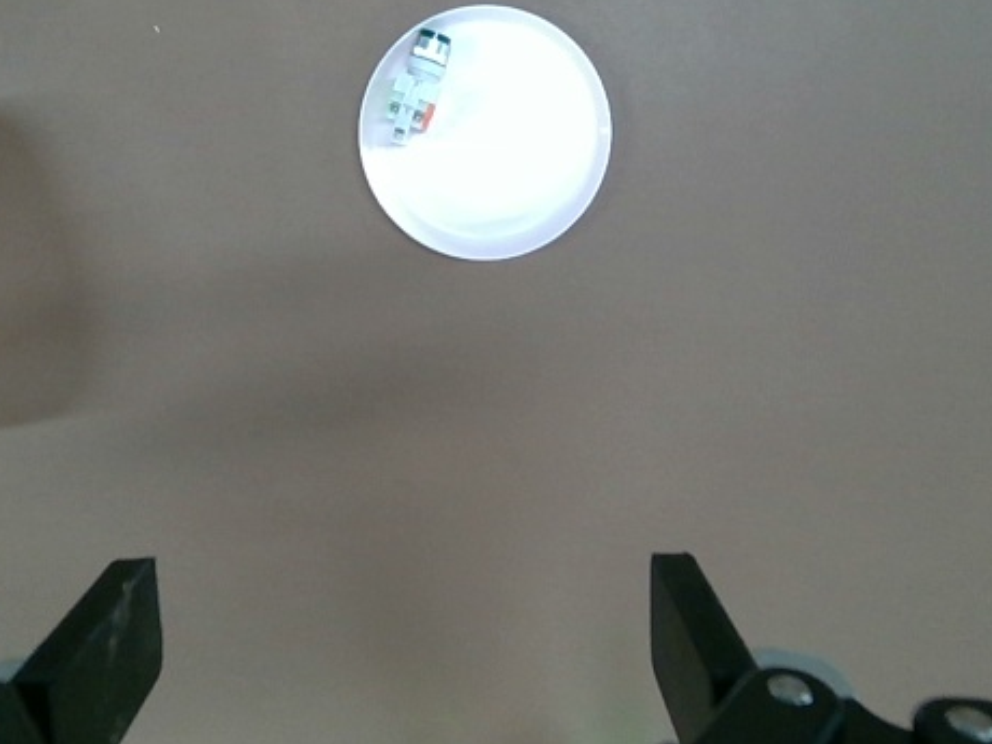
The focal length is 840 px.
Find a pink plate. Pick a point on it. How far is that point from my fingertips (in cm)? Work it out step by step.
Where the fingertips would meet: at (405, 572), depth ≈ 16.4 cm
Pink plate: at (522, 169), depth ≈ 62.5 cm
Forward = object depth − fingertip depth = 62.5 − 16.4 = 46.1 cm
Right of the fingertips ≈ 5.7 cm
Down from the fingertips ≈ -13.4 cm
Total distance = √(forward² + right² + down²) = √(46.1² + 5.7² + (-13.4)²) = 48.3 cm
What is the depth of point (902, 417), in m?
0.647
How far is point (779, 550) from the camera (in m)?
0.670
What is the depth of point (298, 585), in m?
0.691
